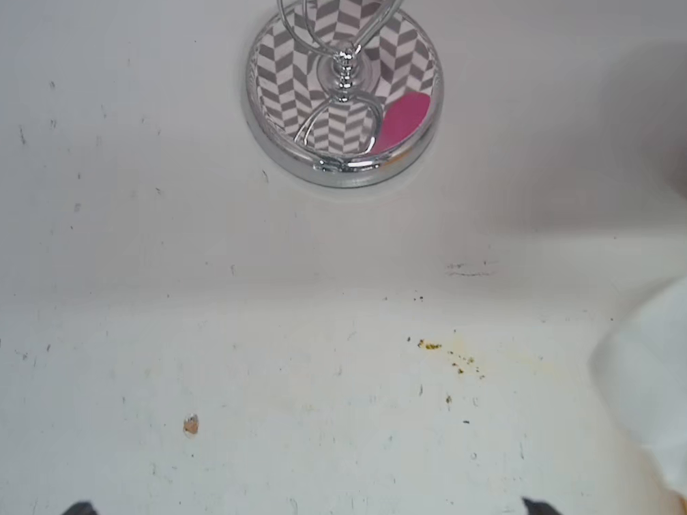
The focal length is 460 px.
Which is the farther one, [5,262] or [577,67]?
[577,67]

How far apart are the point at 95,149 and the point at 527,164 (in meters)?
0.32

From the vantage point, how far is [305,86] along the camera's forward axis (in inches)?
13.28

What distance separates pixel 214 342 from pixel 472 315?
170 millimetres

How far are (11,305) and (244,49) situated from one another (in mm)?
251

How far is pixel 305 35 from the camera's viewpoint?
350 millimetres

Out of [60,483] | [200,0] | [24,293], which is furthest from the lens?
[200,0]

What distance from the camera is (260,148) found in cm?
33.5

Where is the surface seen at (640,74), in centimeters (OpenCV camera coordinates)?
(22.6, -13.5, 39.4)

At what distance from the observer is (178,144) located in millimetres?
329

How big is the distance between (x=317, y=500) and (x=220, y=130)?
245 mm

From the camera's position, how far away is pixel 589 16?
0.41 metres

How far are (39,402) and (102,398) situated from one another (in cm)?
4.1

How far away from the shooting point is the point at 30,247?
29.3 cm

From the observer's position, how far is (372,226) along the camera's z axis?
1.080 feet

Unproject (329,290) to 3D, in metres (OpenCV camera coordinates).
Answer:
(-0.011, 0.021, 0.312)

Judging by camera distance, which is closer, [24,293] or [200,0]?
[24,293]

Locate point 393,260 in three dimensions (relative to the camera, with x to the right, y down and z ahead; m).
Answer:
(0.032, 0.002, 0.324)

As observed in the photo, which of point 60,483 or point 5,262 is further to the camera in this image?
point 5,262

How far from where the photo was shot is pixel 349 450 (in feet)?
0.94

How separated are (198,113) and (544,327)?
28.0cm

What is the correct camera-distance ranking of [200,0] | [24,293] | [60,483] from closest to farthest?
[60,483] < [24,293] < [200,0]

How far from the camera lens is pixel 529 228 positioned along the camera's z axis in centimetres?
34.3
